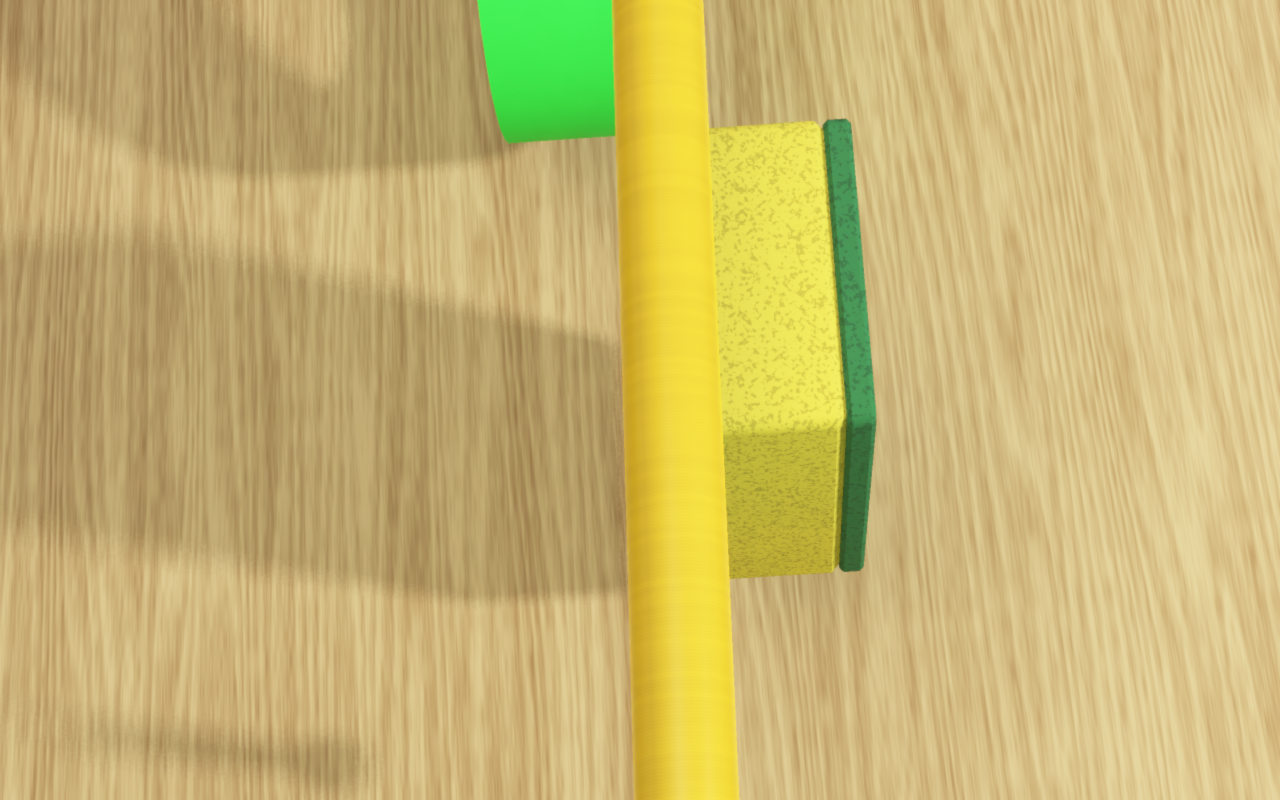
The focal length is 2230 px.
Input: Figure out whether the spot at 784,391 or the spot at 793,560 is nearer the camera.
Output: The spot at 784,391.
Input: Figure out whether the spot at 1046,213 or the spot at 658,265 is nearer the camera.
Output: The spot at 658,265.
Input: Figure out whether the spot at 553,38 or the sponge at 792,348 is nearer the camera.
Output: The sponge at 792,348.
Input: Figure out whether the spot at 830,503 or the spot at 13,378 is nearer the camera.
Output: The spot at 830,503.
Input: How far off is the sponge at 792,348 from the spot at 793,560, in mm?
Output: 95 mm.
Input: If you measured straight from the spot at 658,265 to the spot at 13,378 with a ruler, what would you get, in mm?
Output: 304 mm.
